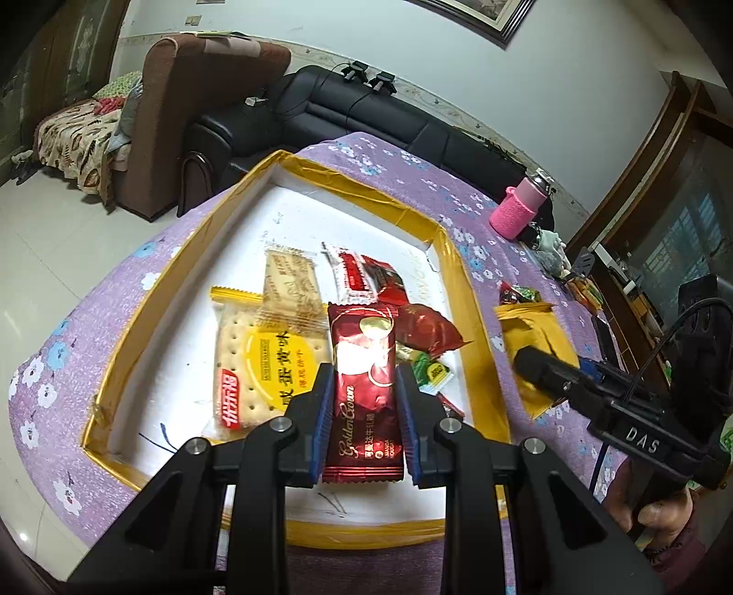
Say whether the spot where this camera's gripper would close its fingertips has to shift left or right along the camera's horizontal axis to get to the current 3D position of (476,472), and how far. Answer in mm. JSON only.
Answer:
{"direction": "right", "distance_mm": 29}

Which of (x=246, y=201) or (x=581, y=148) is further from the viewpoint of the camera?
(x=581, y=148)

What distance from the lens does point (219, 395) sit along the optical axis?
0.11 m

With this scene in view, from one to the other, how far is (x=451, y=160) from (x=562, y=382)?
4.915 ft

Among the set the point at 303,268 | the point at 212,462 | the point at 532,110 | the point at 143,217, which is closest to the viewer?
the point at 212,462

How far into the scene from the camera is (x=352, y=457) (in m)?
0.10

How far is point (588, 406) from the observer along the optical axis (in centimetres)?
9.9

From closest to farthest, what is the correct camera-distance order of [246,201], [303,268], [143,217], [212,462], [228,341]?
[212,462] → [228,341] → [303,268] → [246,201] → [143,217]

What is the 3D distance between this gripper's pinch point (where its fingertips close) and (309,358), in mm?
38

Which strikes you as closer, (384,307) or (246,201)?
(384,307)

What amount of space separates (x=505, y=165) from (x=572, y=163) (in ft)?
1.87

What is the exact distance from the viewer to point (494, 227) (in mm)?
575

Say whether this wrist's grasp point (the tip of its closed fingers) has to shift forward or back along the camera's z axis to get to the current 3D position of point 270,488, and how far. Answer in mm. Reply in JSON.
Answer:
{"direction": "back", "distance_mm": 76}

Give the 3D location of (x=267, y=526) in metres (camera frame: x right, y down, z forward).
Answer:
(-0.021, 0.048, 0.044)

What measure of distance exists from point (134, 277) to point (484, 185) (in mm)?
1638

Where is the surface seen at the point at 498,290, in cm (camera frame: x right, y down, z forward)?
(19.8, -1.7, 38.1)

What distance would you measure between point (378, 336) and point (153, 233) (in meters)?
1.39

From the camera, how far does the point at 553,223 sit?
4.689 ft

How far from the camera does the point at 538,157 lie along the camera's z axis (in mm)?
1372

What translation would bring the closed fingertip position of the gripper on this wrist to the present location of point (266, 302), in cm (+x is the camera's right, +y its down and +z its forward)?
(-5.4, -3.5, 2.1)

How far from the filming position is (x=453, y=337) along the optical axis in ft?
0.64

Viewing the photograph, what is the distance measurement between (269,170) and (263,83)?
1.47 m

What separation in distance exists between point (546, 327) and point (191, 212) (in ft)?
0.97

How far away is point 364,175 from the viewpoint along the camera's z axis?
1.351ft

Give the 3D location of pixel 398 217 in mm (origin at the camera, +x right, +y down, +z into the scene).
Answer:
(41, -101, 321)

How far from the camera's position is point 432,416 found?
86 mm
